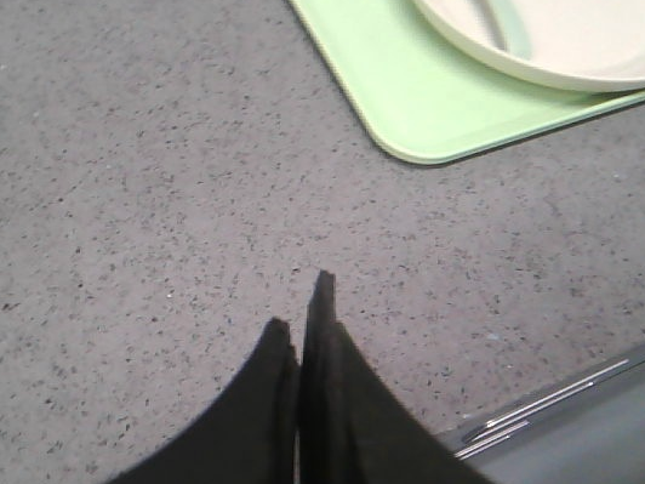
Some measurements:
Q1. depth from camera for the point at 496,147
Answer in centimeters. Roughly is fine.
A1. 36

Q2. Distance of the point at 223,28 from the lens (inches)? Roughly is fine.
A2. 15

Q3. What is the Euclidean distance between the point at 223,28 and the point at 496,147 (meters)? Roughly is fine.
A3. 0.19

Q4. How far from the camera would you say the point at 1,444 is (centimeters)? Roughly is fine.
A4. 25

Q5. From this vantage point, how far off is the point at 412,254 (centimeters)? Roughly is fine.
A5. 31

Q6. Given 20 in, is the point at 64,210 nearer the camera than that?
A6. yes

